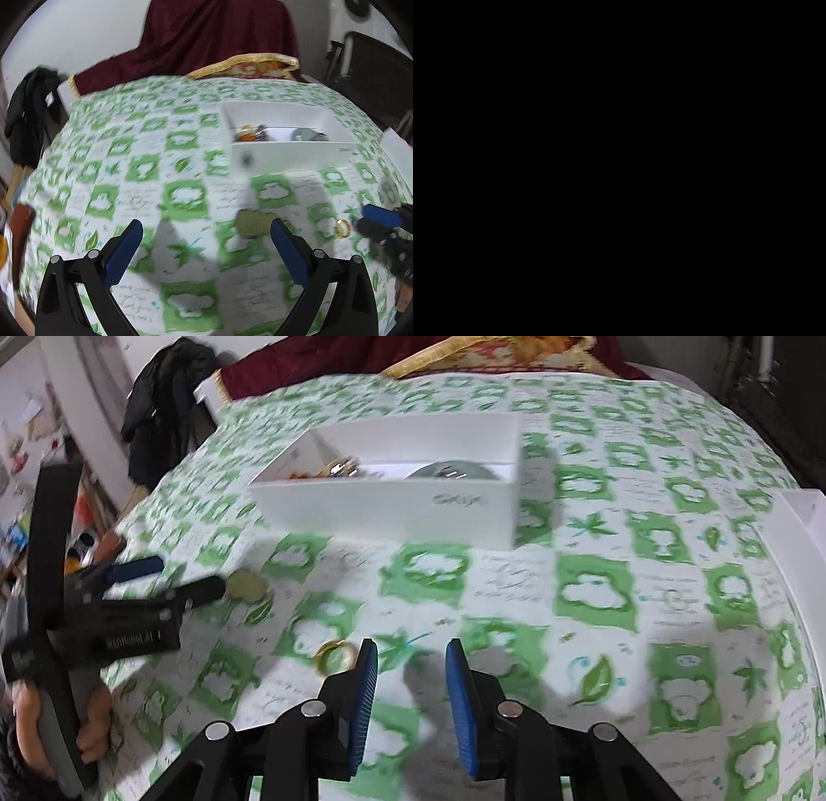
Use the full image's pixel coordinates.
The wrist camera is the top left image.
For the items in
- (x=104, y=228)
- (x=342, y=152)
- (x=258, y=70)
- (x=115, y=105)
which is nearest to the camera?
(x=104, y=228)

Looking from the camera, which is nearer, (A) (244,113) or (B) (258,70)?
(A) (244,113)

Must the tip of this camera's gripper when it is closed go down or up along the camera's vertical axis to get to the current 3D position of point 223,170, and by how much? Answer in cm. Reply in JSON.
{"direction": "up", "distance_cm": 4.1}

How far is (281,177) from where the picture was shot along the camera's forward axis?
0.529 feet

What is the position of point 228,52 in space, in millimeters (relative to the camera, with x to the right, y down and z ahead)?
(61, -348, 344)

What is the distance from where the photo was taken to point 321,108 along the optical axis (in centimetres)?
19.4

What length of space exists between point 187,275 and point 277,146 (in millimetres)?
136

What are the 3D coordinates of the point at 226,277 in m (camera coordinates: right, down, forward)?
(0.015, 0.076, 0.102)

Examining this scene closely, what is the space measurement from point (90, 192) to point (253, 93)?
358mm

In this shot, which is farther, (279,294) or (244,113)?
(244,113)

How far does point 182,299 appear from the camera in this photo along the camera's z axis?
9.1cm

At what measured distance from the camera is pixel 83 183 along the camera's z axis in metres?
0.16

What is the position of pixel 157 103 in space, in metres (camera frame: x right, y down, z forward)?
(-0.106, -0.153, 0.300)

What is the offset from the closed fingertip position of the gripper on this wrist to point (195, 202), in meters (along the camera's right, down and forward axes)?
(-0.011, -0.010, 0.015)

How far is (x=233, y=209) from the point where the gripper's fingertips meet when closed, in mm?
27

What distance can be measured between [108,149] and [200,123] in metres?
0.15

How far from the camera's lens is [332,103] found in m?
0.32

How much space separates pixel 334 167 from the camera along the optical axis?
0.17 metres

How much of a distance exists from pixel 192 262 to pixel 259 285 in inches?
2.18

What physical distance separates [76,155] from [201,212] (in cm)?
24.7

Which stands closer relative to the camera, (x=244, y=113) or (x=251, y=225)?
(x=251, y=225)

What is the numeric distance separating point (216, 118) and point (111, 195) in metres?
0.19

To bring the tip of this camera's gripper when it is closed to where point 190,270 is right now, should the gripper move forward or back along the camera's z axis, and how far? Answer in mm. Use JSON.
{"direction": "back", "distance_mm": 24}

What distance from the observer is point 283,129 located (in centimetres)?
22.2

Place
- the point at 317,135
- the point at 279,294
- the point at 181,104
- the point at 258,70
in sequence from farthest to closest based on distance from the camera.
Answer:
the point at 258,70 > the point at 181,104 > the point at 317,135 > the point at 279,294

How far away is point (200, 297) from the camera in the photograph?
0.303 feet

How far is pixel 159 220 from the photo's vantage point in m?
0.13
